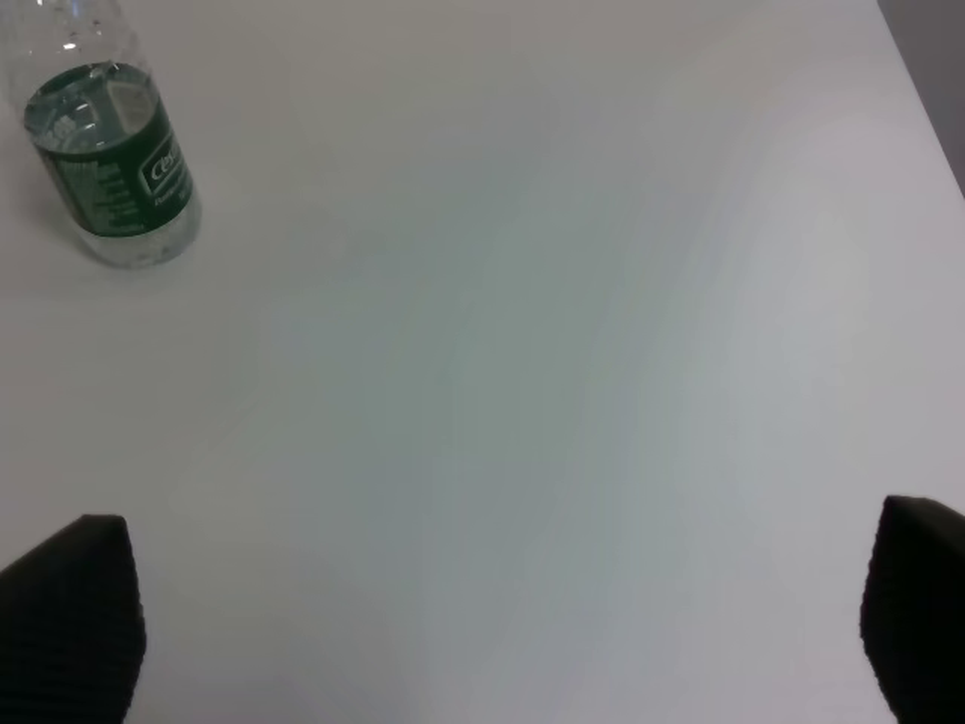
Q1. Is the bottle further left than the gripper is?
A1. Yes

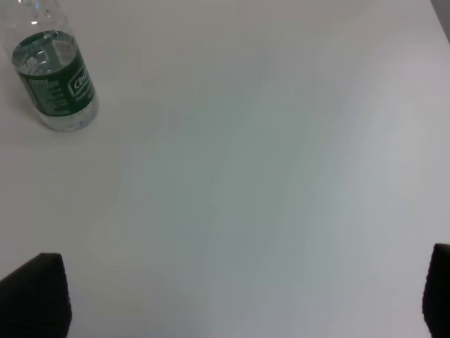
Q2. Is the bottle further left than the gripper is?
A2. Yes

